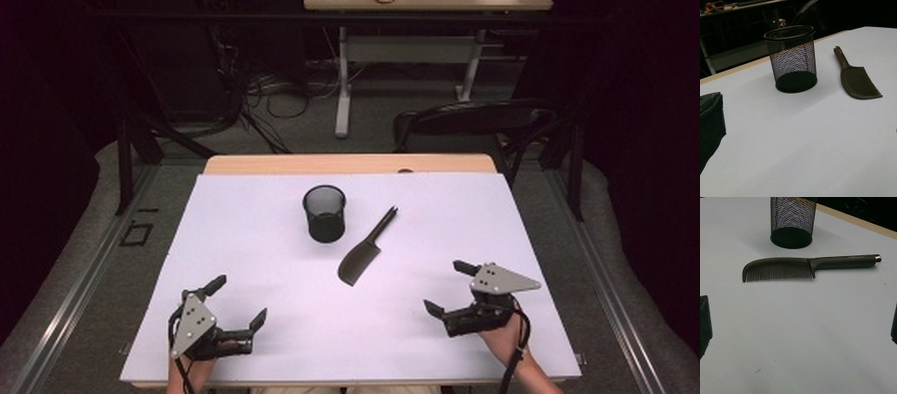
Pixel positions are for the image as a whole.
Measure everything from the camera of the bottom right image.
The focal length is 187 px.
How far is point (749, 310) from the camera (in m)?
0.228
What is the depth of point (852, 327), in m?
0.214
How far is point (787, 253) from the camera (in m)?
0.330
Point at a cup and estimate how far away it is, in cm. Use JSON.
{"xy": [792, 218], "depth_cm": 30.5}
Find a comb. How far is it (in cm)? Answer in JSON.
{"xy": [784, 268], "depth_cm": 28.5}
